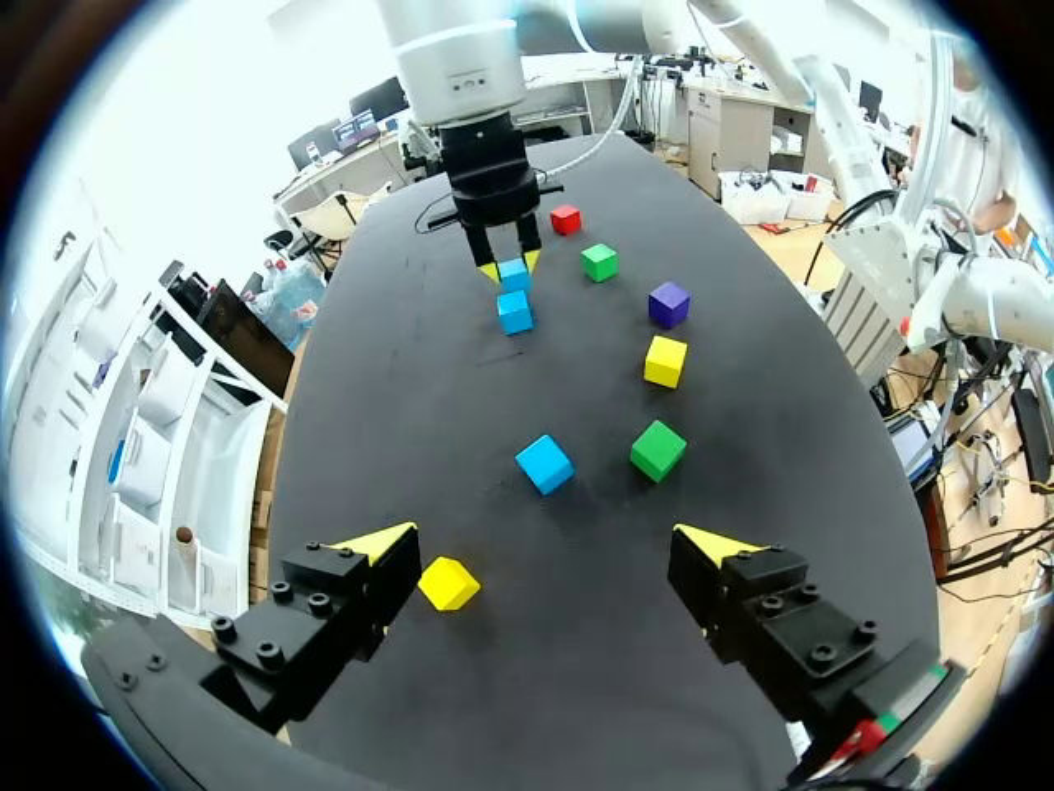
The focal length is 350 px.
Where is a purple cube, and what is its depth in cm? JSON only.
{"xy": [667, 304], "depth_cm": 30.8}
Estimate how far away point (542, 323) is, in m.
0.37
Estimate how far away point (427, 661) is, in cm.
21.4
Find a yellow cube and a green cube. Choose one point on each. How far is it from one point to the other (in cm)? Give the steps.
Yellow cube: at (664, 363), depth: about 27.7 cm
Green cube: at (656, 452), depth: about 24.2 cm
Offset in the image plane: about 7.2 cm
Depth offset = 27.7 - 24.2 = 3.5 cm
Straight-line distance = sqrt(offset in the image plane^2 + depth offset^2) = sqrt(7.2^2 + 3.5^2) = 8.0 cm
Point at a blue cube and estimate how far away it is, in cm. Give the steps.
Location: (547, 465)
Edge pixels: (531, 446), (560, 483)
Span in pixels = sqrt((560 - 531)^2 + (483 - 446)^2) = 47 px
True span: about 3.6 cm
Distance from the camera = focal length * true span / span in pixels = 350 * 3.6 / 47 = 26.8 cm
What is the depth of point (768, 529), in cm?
21.7
